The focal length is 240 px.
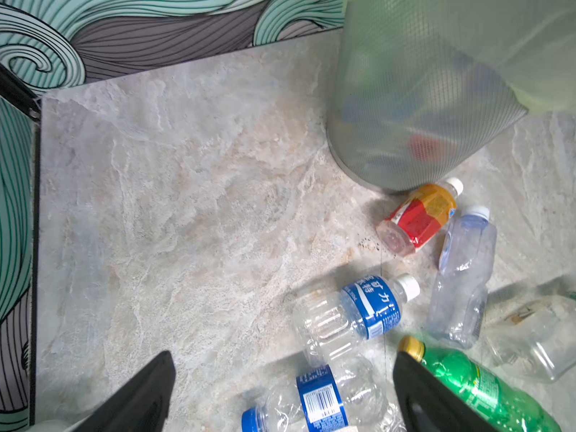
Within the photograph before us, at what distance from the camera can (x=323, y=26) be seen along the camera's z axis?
1.700 feet

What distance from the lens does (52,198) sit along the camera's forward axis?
37.4 cm

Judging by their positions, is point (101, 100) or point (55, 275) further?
point (101, 100)

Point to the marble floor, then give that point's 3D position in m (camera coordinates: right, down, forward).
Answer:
(186, 205), at (-0.158, -0.015, 0.374)

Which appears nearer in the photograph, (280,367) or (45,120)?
(280,367)

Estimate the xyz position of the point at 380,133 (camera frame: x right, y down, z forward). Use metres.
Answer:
(0.107, -0.090, 0.285)

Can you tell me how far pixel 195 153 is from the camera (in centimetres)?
40.3

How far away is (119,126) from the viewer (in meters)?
0.418

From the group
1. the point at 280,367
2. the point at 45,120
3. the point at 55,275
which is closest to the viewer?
the point at 280,367

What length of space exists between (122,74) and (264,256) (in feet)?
1.420

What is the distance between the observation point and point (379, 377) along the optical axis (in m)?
0.308

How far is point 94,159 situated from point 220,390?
388 mm

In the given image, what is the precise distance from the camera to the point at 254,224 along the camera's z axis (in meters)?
0.367

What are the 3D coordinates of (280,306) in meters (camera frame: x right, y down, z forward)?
(-0.011, 0.117, 0.331)

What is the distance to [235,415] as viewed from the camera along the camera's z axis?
29.7 centimetres

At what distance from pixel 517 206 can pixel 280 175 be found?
1.245 ft

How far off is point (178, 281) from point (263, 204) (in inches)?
6.29

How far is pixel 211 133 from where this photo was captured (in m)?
0.417
